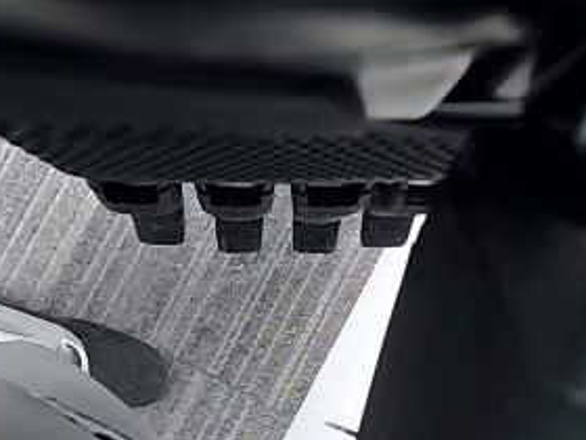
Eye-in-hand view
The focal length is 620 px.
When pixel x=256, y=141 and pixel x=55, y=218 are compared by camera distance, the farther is pixel x=55, y=218.
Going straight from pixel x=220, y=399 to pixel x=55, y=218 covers 237mm.
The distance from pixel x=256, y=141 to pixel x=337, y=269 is 592mm.
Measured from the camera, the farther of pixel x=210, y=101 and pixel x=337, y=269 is pixel x=337, y=269.
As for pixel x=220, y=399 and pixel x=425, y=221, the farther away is pixel x=220, y=399.
